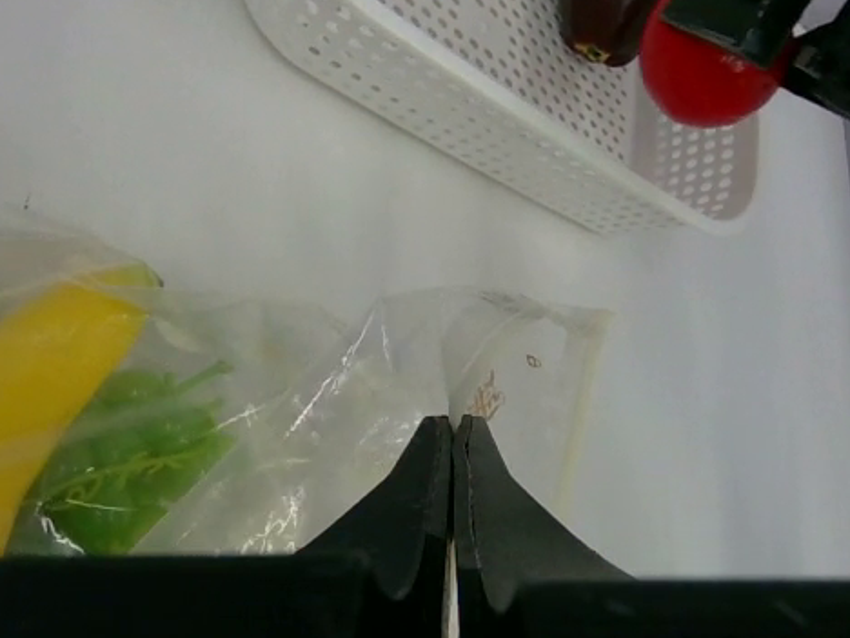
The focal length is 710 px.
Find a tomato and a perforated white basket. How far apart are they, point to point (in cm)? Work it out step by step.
Tomato: at (703, 88), depth ≈ 36.4 cm
Perforated white basket: at (373, 24), depth ≈ 27.6 cm
Difference across the image ≈ 16.1 cm
Depth difference = 36.4 − 27.6 = 8.8 cm
Total distance = √(difference across the image² + depth difference²) = √(16.1² + 8.8²) = 18.3 cm
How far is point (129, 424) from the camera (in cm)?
27.3
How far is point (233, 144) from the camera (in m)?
0.319
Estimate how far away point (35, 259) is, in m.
0.261
